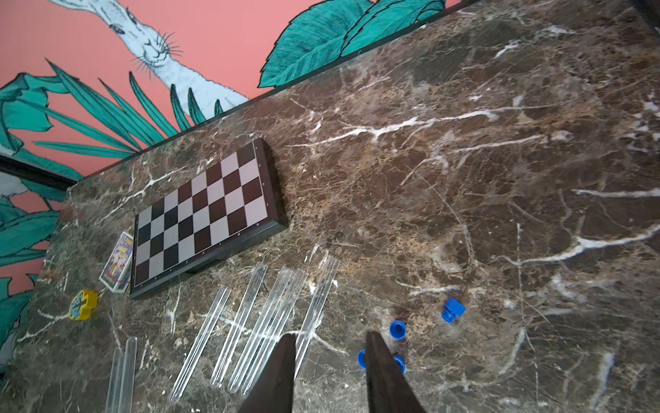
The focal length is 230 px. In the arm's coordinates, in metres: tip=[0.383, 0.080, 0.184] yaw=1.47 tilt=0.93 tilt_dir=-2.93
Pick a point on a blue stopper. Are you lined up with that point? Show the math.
Blue stopper: pixel (397, 327)
Spot straight below the gripper: (386, 330)
Gap right in the picture: about 0.010 m
Gap up in the picture: about 0.003 m
Picture right, in the arm's axes = (cos(yaw), sin(yaw)) = (cos(1.47), sin(1.47)) = (0.101, 0.995)
Picture up, in the arm's axes = (-sin(yaw), cos(yaw)) = (-0.995, 0.101)
Move = gap right * picture right + gap up * picture up = 0.010 * (0.101, 0.995) + 0.003 * (-0.995, 0.101) = (-0.002, 0.010) m
New position = tip + move = (0.383, 0.080) + (-0.002, 0.010) = (0.381, 0.090) m
Length of the move = sqrt((-0.002)^2 + 0.010^2) = 0.010 m
Lined up (within 0.02 m)? 0.010 < 0.02, so yes
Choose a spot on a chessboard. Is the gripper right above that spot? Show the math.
Chessboard: pixel (223, 211)
Spot straight below the gripper: (386, 330)
Gap right in the picture: about -0.220 m
Gap up in the picture: about 0.143 m
Picture right, in the arm's axes = (cos(yaw), sin(yaw)) = (cos(1.47), sin(1.47)) = (0.101, 0.995)
Picture up, in the arm's axes = (-sin(yaw), cos(yaw)) = (-0.995, 0.101)
Move = gap right * picture right + gap up * picture up = -0.220 * (0.101, 0.995) + 0.143 * (-0.995, 0.101) = (-0.165, -0.204) m
New position = tip + move = (0.383, 0.080) + (-0.165, -0.204) = (0.218, -0.124) m
Length of the move = sqrt((-0.165)^2 + (-0.204)^2) = 0.262 m
Lined up (within 0.02 m)? 0.262 >= 0.02, so no
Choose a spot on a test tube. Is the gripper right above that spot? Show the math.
Test tube: pixel (223, 362)
Spot straight below the gripper: (386, 330)
Gap right in the picture: about -0.215 m
Gap up in the picture: about -0.041 m
Picture right, in the arm's axes = (cos(yaw), sin(yaw)) = (cos(1.47), sin(1.47)) = (0.101, 0.995)
Picture up, in the arm's axes = (-sin(yaw), cos(yaw)) = (-0.995, 0.101)
Move = gap right * picture right + gap up * picture up = -0.215 * (0.101, 0.995) + (-0.041) * (-0.995, 0.101) = (0.019, -0.218) m
New position = tip + move = (0.383, 0.080) + (0.019, -0.218) = (0.402, -0.138) m
Length of the move = sqrt(0.019^2 + (-0.218)^2) = 0.219 m
Lined up (within 0.02 m)? 0.219 >= 0.02, so no
